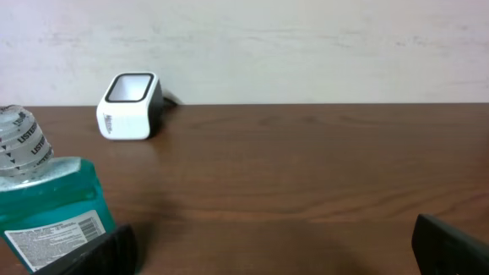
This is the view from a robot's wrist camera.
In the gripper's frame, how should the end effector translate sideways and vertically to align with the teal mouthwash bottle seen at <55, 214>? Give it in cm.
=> left by 14.7 cm, then down by 5.1 cm
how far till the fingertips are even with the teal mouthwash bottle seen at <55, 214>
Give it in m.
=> 0.077 m
